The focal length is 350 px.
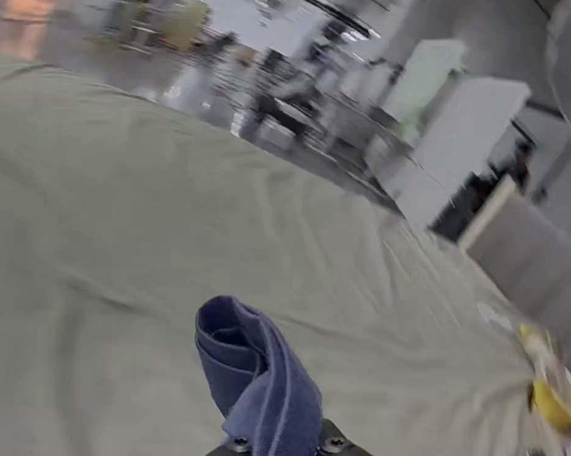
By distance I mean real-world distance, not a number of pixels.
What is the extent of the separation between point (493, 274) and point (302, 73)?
3.574 metres

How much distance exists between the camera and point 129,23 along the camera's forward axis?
498.6 centimetres

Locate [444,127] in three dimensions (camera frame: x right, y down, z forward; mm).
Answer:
(1695, -1125, 3467)

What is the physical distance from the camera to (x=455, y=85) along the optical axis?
11.808 ft

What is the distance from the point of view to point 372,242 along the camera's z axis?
0.834m

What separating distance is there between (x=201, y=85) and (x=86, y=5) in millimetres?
2967

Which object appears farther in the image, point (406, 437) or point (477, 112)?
point (477, 112)

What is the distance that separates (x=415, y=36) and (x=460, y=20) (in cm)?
112.8

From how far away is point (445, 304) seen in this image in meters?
0.736

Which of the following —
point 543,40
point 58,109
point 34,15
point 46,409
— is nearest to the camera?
point 46,409

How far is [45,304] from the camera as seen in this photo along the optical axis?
26.3 cm

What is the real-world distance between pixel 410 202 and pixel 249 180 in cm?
304.1

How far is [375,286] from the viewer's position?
2.076 feet

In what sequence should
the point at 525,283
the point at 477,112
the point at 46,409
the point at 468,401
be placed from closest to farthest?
the point at 46,409, the point at 468,401, the point at 525,283, the point at 477,112

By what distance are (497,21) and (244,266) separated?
7648 millimetres

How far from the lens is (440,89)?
3928 mm

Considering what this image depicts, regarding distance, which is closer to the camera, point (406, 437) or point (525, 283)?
point (406, 437)

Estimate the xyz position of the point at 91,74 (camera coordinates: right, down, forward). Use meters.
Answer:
(-1.991, -1.645, 3.089)

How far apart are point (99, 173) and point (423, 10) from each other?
646.5 centimetres

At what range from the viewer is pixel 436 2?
5.009m

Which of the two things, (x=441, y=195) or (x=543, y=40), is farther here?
(x=543, y=40)

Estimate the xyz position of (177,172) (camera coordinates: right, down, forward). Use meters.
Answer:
(-0.203, -0.109, 0.643)

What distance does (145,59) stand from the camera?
4.929 m
